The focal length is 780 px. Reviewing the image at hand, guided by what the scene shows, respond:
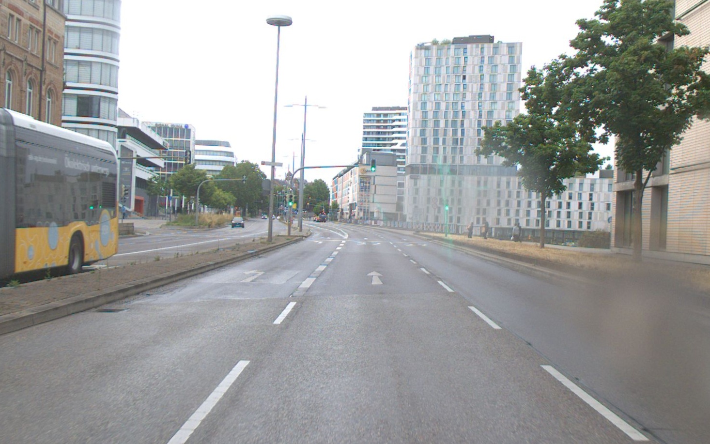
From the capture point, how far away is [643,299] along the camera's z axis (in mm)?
14750

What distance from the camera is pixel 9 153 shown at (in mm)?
15165

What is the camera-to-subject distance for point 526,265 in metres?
25.7

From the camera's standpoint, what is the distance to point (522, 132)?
42129mm

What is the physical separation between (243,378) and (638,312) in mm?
8587

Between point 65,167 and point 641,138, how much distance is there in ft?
62.1

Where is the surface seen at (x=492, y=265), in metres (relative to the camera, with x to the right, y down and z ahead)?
(5.09, 1.53, 28.72)

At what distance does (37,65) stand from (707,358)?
4818cm

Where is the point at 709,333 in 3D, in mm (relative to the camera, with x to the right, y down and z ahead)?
(5137, 1547, 11136)

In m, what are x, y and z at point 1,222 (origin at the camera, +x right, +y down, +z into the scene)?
(-6.59, 0.02, 14.85)

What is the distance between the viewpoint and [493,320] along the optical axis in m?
12.6

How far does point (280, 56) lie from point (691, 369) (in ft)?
127

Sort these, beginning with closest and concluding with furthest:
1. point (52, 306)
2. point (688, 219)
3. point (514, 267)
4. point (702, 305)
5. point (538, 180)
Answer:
point (52, 306) → point (702, 305) → point (514, 267) → point (688, 219) → point (538, 180)

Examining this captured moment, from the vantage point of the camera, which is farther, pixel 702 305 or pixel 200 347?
pixel 702 305

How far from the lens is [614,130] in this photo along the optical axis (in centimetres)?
2739

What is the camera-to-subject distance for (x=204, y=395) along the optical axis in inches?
278

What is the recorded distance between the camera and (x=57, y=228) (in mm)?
17485

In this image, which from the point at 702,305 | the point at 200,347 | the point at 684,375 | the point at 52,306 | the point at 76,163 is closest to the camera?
the point at 684,375

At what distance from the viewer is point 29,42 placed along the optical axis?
4827 cm

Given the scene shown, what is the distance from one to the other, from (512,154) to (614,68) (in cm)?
2022

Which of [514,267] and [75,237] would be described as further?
[514,267]

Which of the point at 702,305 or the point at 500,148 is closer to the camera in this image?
the point at 702,305

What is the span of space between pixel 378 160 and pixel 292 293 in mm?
45513
